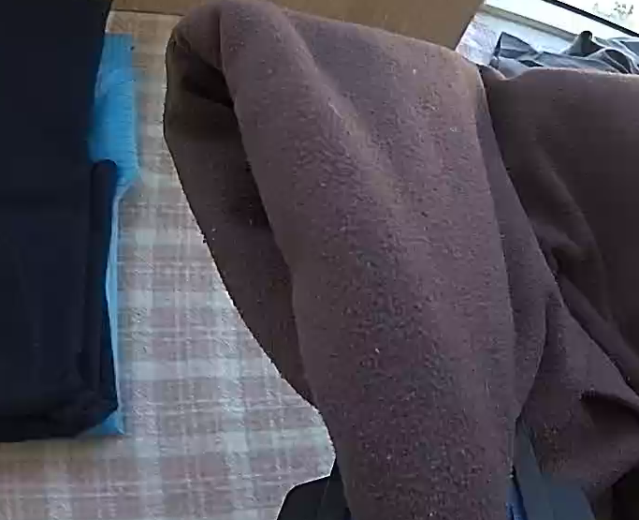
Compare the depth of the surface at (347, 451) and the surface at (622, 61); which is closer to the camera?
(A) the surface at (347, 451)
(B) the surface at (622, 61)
(A) the surface at (347, 451)
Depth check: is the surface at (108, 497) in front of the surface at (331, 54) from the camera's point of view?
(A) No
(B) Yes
(A) No
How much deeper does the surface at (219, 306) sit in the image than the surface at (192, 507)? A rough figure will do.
2 inches
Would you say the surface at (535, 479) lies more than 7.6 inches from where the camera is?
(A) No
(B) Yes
(A) No
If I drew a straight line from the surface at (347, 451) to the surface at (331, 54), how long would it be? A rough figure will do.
3 inches
